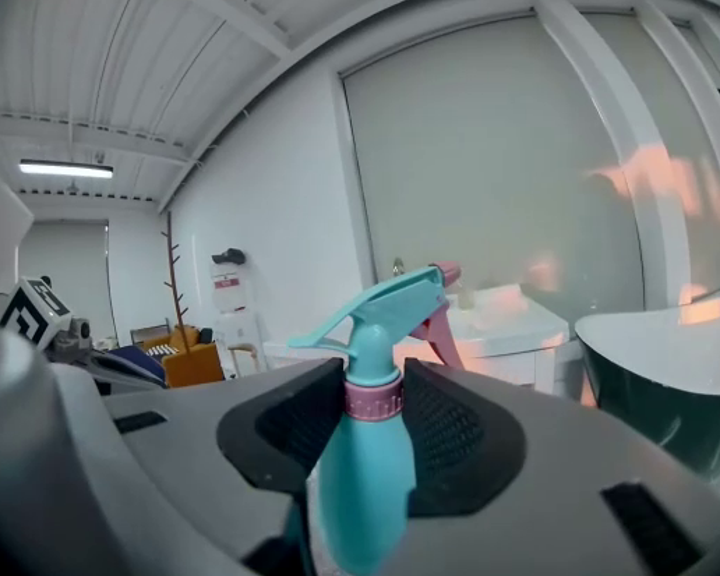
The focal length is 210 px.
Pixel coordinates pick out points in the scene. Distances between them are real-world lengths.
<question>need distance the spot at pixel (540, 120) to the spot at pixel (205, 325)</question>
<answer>371.8 centimeters</answer>
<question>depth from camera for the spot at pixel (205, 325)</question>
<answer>243.4 centimeters</answer>
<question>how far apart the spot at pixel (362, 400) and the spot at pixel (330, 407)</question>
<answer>1.6 centimeters</answer>
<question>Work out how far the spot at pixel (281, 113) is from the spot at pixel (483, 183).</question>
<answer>167.3 centimeters</answer>
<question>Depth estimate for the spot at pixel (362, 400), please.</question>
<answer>10.1 centimeters</answer>
